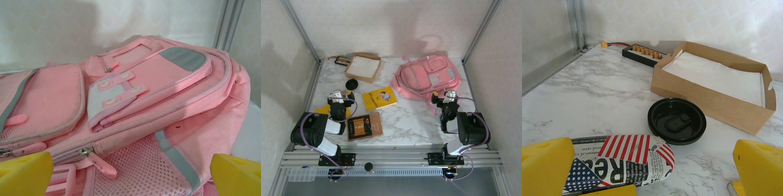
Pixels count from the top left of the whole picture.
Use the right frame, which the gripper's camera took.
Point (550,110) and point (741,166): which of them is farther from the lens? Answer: The farther one is point (550,110).
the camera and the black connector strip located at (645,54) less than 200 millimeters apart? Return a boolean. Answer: false
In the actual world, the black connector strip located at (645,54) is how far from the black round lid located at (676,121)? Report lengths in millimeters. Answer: My estimate is 248 millimeters.
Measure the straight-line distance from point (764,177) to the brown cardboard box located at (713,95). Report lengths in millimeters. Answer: They're about 206 millimeters apart.
